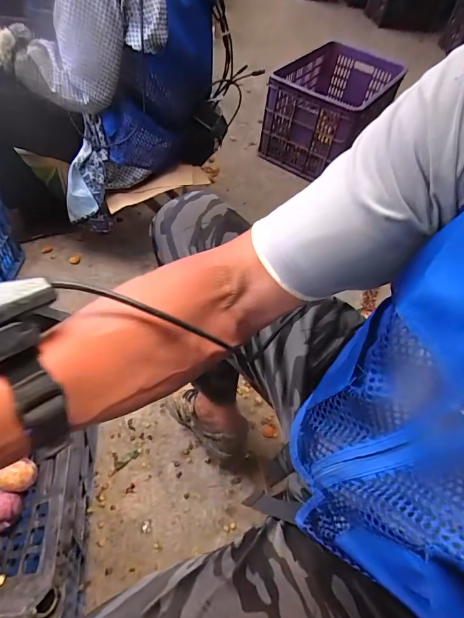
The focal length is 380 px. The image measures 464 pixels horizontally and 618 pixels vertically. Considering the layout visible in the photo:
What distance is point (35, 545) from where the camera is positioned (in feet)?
1.459

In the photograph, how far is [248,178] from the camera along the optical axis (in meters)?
1.563

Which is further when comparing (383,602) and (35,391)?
(383,602)

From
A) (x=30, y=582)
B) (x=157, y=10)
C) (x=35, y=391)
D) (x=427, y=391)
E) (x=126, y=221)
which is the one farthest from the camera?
(x=126, y=221)

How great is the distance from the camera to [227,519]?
0.732 meters

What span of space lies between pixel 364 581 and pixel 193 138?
999 mm

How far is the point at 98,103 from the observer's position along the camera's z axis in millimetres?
834

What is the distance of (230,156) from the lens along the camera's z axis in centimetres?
164.3

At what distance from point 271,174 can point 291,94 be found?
0.301 metres

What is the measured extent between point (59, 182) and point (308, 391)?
39.27 inches

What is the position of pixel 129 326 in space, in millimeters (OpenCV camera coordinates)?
(-67, 12, 249)

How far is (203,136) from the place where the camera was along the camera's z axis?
103.5 centimetres

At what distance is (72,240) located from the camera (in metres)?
1.190

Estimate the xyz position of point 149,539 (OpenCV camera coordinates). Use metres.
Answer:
(-0.152, 0.425, 0.703)

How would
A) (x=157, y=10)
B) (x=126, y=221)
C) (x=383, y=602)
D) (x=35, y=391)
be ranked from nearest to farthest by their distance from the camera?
(x=35, y=391)
(x=383, y=602)
(x=157, y=10)
(x=126, y=221)

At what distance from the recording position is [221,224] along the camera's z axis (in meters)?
0.479

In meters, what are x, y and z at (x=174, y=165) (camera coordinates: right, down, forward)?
(-0.158, -0.392, 1.040)

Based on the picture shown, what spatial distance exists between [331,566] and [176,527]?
449 millimetres

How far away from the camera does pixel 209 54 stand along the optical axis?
0.946m

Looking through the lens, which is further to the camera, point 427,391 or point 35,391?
point 427,391

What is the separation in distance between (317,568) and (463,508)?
0.174 meters

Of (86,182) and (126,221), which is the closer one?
(86,182)

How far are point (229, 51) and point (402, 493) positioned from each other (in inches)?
42.07
